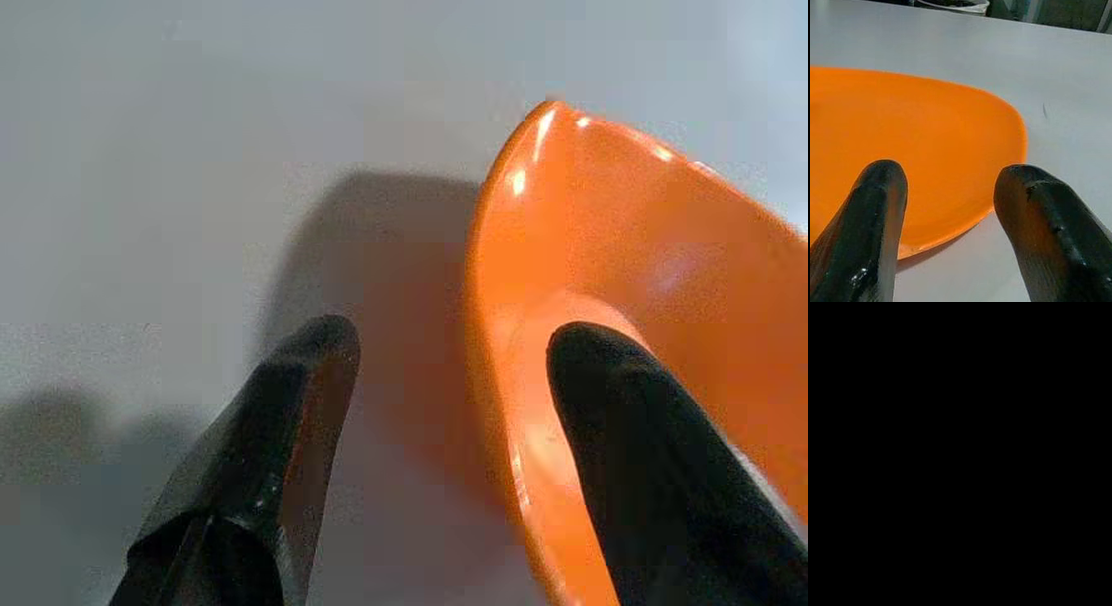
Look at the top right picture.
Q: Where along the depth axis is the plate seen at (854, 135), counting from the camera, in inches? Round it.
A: It's about 9 inches away.
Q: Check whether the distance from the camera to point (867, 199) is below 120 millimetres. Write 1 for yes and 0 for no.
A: 1
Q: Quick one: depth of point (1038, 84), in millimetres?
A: The camera is 377 millimetres from point (1038, 84).
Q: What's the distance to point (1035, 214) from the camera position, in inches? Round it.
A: I'd say 3 inches.
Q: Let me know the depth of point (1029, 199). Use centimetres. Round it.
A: 8 centimetres or so.
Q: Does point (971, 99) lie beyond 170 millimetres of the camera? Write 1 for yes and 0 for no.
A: 1
